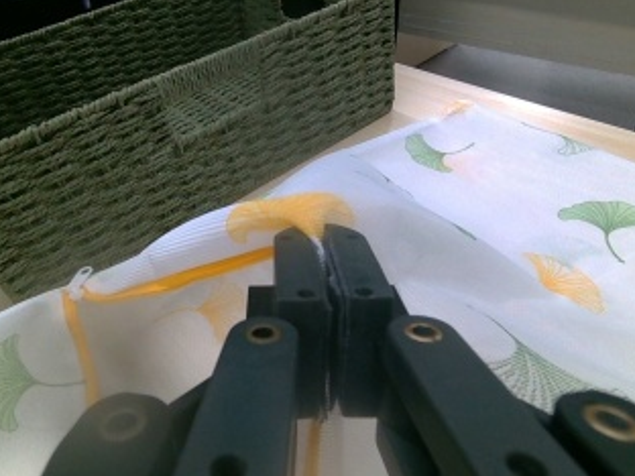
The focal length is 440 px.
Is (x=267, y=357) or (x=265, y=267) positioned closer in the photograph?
(x=267, y=357)

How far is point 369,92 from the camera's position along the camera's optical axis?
1.346 ft

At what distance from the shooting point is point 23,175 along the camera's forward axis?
0.823 ft

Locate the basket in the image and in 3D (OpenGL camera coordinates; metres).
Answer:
(98, 145), at (-0.141, 0.060, -0.272)

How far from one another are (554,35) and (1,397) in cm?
147.5

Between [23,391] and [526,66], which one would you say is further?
[526,66]

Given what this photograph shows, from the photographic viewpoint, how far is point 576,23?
3.972ft

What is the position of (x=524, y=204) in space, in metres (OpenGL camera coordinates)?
(0.146, 0.024, -0.328)

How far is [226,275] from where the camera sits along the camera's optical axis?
0.540 ft

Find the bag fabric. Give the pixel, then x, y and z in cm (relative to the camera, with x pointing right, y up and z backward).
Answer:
(505, 196), at (13.6, 3.1, -33.6)

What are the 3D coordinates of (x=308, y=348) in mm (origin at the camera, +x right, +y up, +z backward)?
(-2, -20, -81)

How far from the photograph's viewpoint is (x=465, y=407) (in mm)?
58

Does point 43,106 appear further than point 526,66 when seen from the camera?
No

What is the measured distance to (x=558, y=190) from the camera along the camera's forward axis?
0.335 meters

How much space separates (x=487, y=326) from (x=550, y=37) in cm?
129.7

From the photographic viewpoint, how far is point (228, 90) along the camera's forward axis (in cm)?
40.6

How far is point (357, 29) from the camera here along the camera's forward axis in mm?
370

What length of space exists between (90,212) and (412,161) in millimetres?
255

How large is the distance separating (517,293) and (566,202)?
0.317 feet
